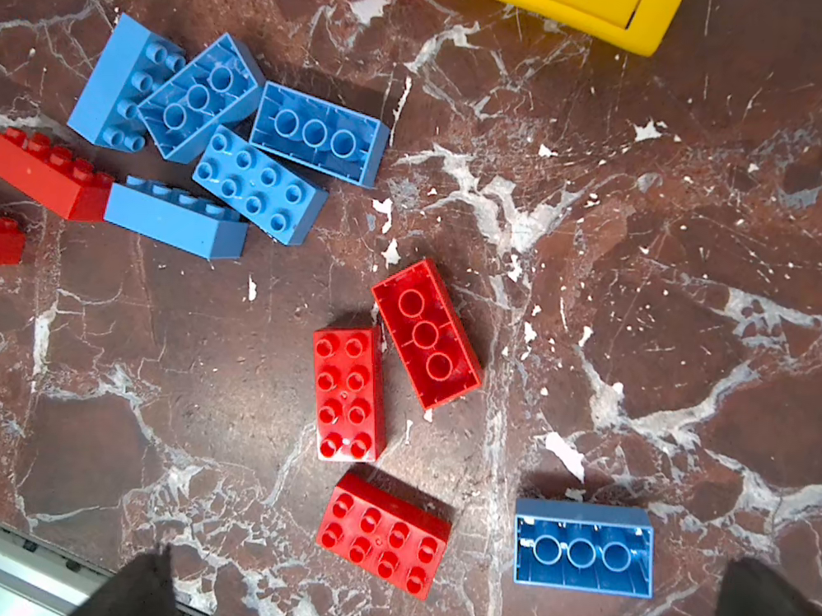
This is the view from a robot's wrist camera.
Query: Splitting the picture with one vertical line so the red lego at (x=378, y=529) and the blue brick at (x=581, y=543) land on different sides, which side gets the blue brick at (x=581, y=543): left or right?
Result: right
Query: Because of the blue brick at (x=581, y=543), which side of the frame is the risky lane, left or right?
Result: right
